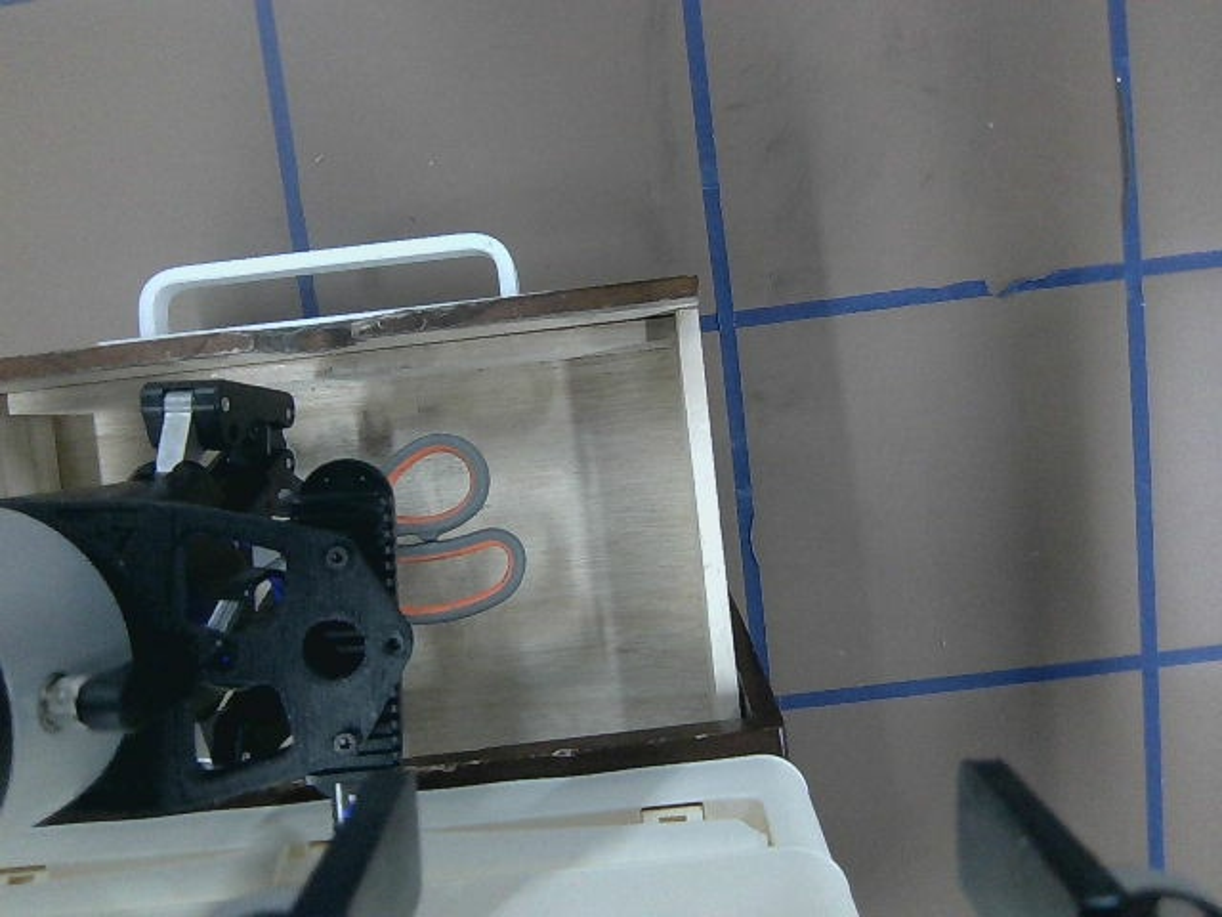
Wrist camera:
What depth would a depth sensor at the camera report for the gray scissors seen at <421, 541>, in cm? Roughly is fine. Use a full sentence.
In this image, the depth of the gray scissors seen at <421, 541> is roughly 42 cm.
